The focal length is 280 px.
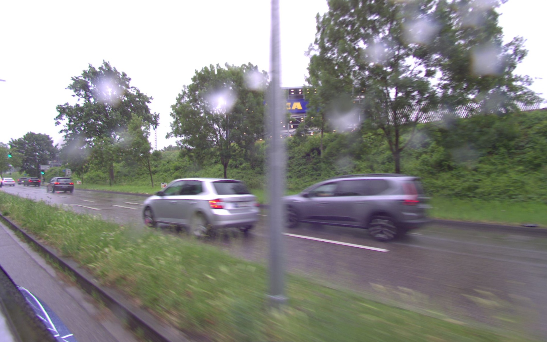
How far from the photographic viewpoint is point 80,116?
4864 centimetres

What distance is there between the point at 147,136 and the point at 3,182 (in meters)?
37.5

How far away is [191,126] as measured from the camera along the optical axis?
2330 centimetres

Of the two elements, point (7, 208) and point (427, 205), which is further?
point (7, 208)

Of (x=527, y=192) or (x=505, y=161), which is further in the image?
(x=505, y=161)

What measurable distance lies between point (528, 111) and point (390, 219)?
2269cm

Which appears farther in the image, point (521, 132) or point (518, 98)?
point (518, 98)

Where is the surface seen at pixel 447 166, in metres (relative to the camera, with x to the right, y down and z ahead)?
(11.75, -0.21, 18.68)

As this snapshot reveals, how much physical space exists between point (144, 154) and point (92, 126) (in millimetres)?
27121

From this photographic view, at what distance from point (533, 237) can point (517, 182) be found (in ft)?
24.5

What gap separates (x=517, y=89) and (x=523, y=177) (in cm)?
569

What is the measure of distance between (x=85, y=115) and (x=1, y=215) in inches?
1677

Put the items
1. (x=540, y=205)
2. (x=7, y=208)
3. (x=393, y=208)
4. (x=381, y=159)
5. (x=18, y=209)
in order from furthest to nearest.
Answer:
1. (x=381, y=159)
2. (x=540, y=205)
3. (x=7, y=208)
4. (x=18, y=209)
5. (x=393, y=208)

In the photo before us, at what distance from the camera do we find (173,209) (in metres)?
7.35

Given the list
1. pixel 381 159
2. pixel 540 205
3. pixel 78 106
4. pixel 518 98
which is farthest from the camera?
pixel 78 106

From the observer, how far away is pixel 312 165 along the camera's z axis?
1102 inches

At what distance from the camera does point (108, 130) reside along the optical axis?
175ft

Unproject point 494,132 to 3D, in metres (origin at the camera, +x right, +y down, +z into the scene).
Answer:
(10.42, -1.67, 13.16)

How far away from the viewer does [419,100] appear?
12256mm

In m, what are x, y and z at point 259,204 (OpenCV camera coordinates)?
(-0.20, 0.74, 6.26)

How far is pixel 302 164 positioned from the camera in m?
28.7

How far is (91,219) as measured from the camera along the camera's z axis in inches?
304

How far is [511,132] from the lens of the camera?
1176 centimetres
